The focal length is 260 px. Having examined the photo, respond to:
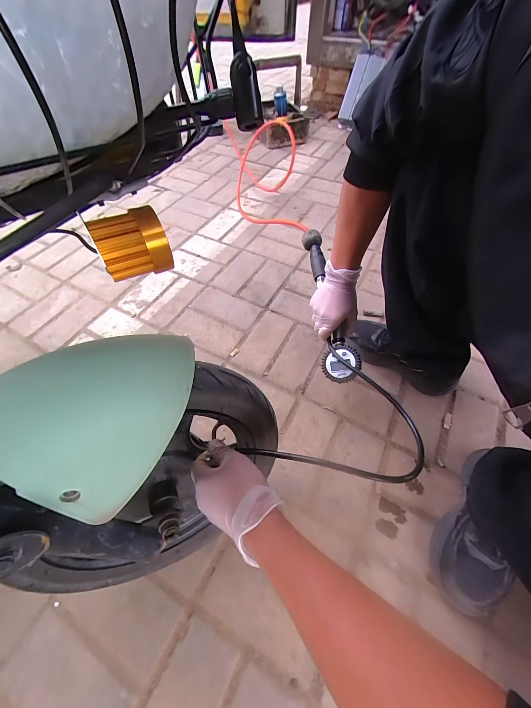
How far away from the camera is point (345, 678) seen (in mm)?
151

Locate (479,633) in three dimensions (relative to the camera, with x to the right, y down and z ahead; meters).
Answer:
(0.321, 0.420, 0.391)

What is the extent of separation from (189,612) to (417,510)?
415mm

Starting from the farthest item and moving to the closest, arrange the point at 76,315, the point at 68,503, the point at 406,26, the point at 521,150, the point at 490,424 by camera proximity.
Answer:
the point at 406,26 → the point at 76,315 → the point at 490,424 → the point at 68,503 → the point at 521,150

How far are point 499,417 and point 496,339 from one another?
0.527 m

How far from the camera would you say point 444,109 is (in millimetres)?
227

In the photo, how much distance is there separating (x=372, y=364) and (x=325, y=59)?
1604 mm

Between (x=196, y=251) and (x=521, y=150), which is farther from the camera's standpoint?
(x=196, y=251)

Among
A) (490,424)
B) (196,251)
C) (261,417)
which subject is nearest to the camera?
(261,417)

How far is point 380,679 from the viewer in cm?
14.5

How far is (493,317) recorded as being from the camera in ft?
0.624

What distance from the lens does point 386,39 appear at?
1.319 meters

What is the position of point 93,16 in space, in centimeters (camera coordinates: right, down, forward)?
(-7.1, -13.9, 10.7)

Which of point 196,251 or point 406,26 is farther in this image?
point 406,26

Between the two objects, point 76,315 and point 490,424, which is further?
point 76,315

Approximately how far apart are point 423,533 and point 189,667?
41.2 centimetres

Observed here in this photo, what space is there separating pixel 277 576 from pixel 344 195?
18.26 inches

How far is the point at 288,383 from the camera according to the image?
61.0 cm

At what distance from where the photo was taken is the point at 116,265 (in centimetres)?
20.7

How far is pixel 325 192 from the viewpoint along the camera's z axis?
1.060m

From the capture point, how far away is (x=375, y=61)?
4.485 feet

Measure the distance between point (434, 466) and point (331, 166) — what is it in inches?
49.81

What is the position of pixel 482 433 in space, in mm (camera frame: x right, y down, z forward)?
(455, 168, 547)
